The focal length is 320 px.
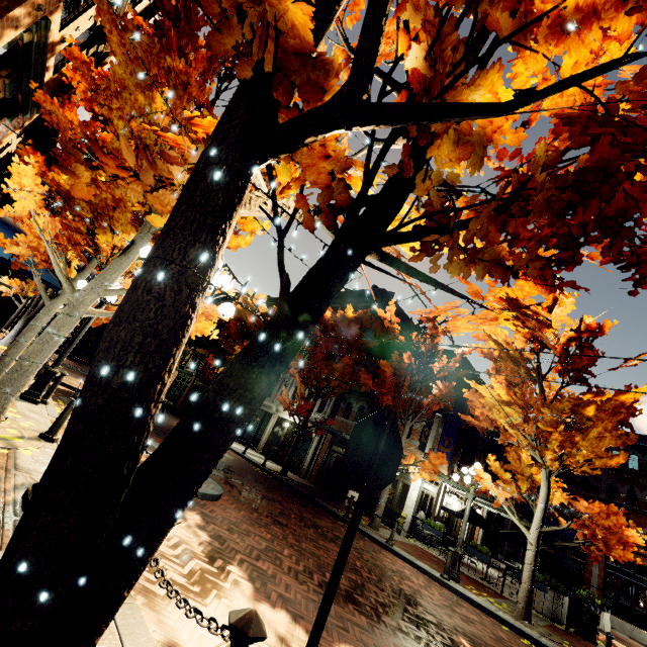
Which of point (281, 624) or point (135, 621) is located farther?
point (281, 624)

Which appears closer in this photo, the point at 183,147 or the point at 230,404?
the point at 230,404

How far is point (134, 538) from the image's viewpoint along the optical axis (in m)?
1.06

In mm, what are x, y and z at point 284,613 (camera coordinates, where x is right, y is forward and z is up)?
(-477, 3961, -3546)

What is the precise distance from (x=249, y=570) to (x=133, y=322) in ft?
16.8

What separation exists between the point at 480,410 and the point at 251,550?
9.60m

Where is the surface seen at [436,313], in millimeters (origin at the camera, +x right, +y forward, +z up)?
(1123, 3223, 96)

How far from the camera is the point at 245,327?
24875mm

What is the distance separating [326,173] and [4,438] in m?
6.33

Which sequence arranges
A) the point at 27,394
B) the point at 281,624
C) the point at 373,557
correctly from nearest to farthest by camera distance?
the point at 281,624 → the point at 27,394 → the point at 373,557

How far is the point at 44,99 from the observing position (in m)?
6.26

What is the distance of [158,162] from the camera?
1225mm

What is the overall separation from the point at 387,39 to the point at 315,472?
2055 centimetres

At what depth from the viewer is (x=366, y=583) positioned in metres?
6.48

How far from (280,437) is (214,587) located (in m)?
20.3

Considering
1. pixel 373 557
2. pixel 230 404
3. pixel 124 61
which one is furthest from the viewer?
pixel 373 557

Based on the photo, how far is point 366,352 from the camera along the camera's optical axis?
906 inches

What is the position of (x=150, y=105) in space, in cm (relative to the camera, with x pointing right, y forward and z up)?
(-313, 584, 394)

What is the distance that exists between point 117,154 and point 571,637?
1848cm

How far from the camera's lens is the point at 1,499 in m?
3.34

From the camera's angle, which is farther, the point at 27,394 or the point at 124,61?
the point at 27,394

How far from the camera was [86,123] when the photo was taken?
6383 millimetres

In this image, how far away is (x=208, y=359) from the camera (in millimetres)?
24734
